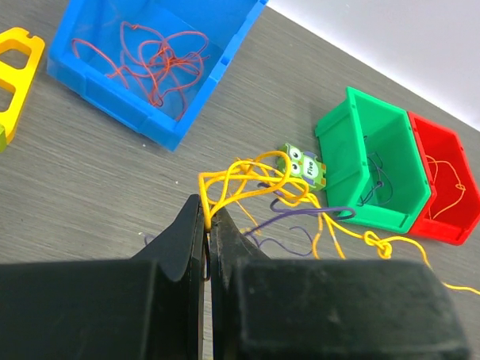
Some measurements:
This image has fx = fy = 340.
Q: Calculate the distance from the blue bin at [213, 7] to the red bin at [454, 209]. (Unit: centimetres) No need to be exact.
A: 47
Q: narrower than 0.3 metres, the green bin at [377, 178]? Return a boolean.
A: true
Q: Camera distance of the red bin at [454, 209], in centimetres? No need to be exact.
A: 53
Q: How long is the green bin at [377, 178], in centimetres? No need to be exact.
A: 19
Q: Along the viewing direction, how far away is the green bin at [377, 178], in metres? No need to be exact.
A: 0.53
